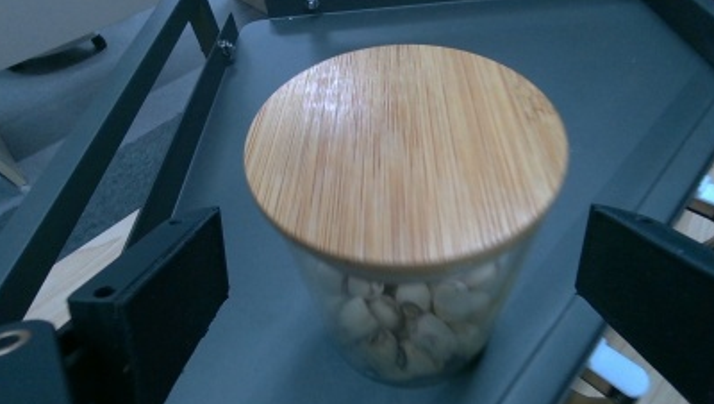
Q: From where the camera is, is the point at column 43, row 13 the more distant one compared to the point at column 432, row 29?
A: yes
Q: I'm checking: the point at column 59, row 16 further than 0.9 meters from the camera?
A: yes
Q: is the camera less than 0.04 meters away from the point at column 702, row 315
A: no
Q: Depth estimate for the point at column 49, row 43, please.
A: ~1.25 meters
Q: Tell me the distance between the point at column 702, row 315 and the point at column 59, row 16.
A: ~1.68 meters
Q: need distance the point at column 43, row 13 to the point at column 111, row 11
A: ~0.20 meters
